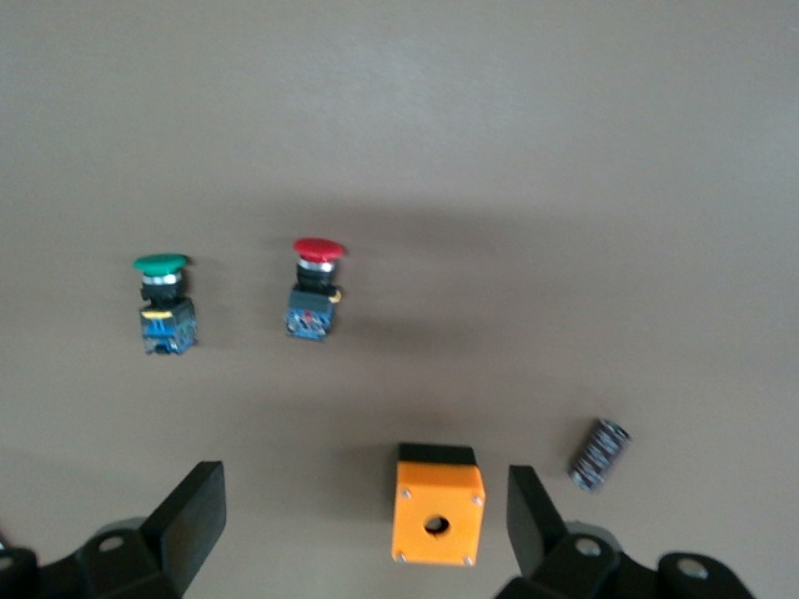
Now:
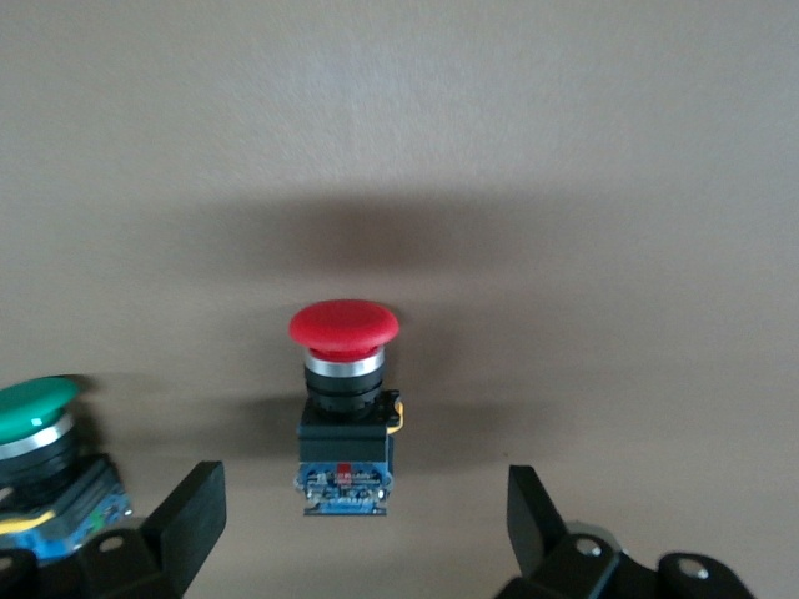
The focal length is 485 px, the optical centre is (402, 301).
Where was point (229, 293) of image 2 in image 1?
[265, 226]
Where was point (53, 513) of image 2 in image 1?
[170, 313]
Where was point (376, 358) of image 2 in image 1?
[331, 266]
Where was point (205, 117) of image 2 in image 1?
[268, 143]
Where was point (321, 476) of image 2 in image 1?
[296, 316]
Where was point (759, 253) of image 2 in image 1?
[521, 245]
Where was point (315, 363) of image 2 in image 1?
[301, 262]
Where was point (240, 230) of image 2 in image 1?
[276, 196]
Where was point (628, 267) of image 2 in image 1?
[457, 242]
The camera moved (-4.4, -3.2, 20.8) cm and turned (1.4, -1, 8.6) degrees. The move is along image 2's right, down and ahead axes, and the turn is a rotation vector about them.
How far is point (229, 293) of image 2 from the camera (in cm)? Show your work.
Same point in image 1: (265, 226)
Lens distortion: small
Corrected for the turn = (265, 226) rotated by (-1.4, 1, -8.6) degrees = (266, 259)
Shift in x = 266 - 229 = 37 px
Pixels from centre = 266 - 402 = -136 px
Depth = (focal length · move right - pixels from centre · move ahead) / shift = (485 · (-4.4) - (-136) · 20.8) / 37 = (-2134 - (-2828.8)) / 37 = 694.8 / 37 = 18.8 cm
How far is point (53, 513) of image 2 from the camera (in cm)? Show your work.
Same point in image 1: (170, 313)
Lens distortion: small
Corrected for the turn = (170, 313) rotated by (-1.4, 1, -8.6) degrees = (185, 358)
Shift in y = 358 - 513 = -155 px
Pixels from centre = 358 - 301 = 57 px
Depth = (focal length · move down - pixels from centre · move ahead) / shift = (485 · (-3.2) - 57 · 20.8) / (-155) = (-1552 - 1185.6) / (-155) = -2737.6 / (-155) = 17.7 cm
